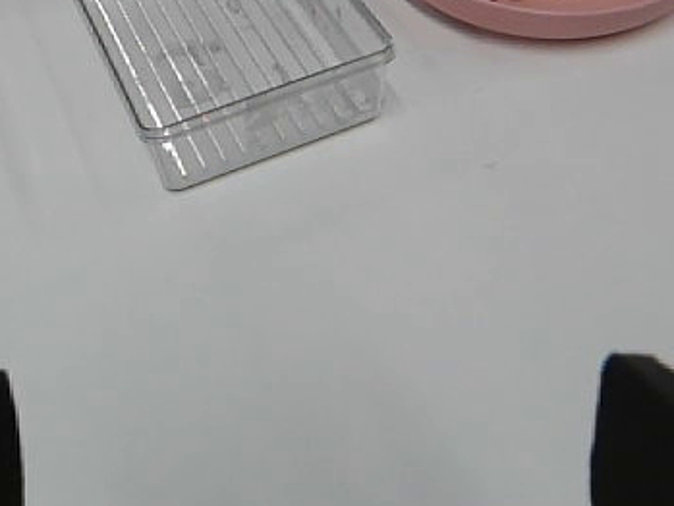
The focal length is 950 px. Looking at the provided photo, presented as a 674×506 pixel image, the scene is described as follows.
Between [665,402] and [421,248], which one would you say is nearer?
[665,402]

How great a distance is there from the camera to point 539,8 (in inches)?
21.18

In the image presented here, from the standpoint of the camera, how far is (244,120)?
1.506 ft

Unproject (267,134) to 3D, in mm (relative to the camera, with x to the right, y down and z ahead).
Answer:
(-35, -59, 472)

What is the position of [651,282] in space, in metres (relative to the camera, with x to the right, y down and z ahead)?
(0.140, 0.013, 0.434)

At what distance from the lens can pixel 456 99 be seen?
0.51 meters

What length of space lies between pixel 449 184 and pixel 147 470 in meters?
0.20

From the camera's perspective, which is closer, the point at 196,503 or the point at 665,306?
the point at 196,503

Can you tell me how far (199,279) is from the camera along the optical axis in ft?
1.44

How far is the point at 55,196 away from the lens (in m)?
0.47

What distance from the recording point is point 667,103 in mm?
501

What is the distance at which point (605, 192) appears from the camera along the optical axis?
0.47 m

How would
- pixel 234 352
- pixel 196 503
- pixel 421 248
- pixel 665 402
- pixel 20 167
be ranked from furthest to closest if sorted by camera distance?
1. pixel 20 167
2. pixel 421 248
3. pixel 234 352
4. pixel 196 503
5. pixel 665 402

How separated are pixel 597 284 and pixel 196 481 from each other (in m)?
0.20

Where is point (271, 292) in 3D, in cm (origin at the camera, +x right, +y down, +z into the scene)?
(-3.0, 1.8, 43.4)

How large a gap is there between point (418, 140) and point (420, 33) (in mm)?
83

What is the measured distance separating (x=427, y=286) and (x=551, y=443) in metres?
0.09

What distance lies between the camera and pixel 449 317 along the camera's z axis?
0.42 meters

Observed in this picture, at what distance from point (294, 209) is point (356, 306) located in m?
0.06

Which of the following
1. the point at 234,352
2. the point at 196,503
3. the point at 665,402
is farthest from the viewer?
the point at 234,352

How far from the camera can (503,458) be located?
0.39 meters

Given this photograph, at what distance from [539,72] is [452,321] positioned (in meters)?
0.17
